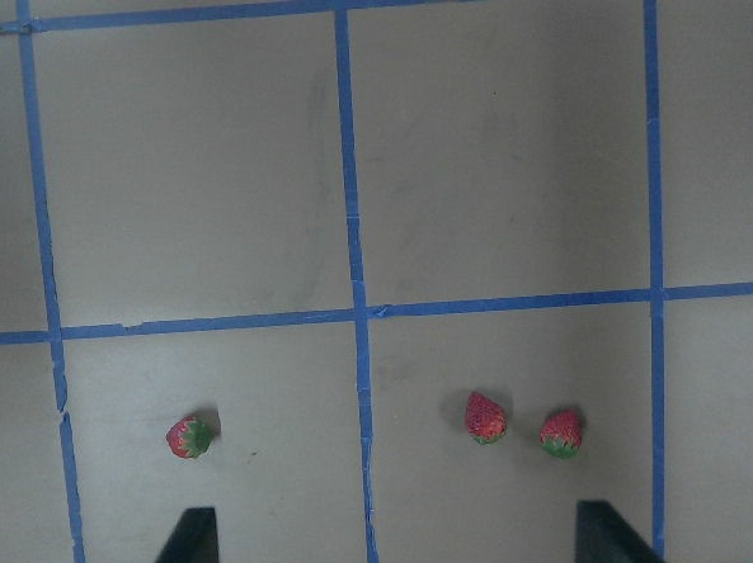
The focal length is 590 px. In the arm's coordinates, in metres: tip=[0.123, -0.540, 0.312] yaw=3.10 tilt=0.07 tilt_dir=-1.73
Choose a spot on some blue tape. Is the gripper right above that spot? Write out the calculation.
Blue tape: pixel (649, 94)
Going straight down, the gripper lands at: (365, 365)
Error right in the picture ≈ 0.224 m
Error up in the picture ≈ 0.206 m
Picture right, in the arm's axes = (cos(yaw), sin(yaw)) = (cos(3.10), sin(3.10)) = (-0.999, 0.042)
Picture up, in the arm's axes = (-sin(yaw), cos(yaw)) = (-0.042, -0.999)
Move = error right × picture right + error up × picture up = 0.224 × (-0.999, 0.042) + 0.206 × (-0.042, -0.999) = (-0.232, -0.196) m
New position = tip + move = (0.123, -0.540) + (-0.232, -0.196) = (-0.109, -0.736) m
Distance to move = √((-0.232)² + (-0.196)²) = 0.304 m
Lined up (within 0.02 m)? 0.304 ≥ 0.02, so no
